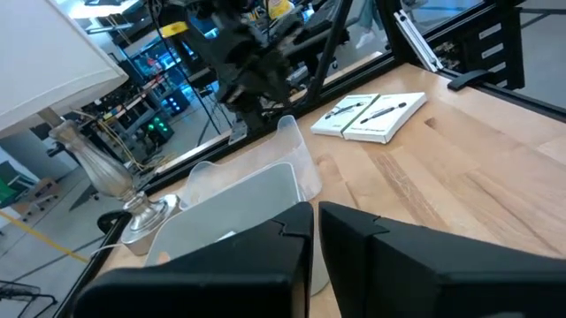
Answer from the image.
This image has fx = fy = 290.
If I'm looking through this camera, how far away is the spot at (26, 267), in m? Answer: About 3.269m.
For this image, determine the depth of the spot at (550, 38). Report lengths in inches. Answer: Somewhere near 77.1in.
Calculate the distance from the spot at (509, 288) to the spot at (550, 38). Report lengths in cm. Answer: Close to 277.0cm.
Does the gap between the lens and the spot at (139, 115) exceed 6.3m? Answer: nope
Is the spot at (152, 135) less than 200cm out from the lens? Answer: nope
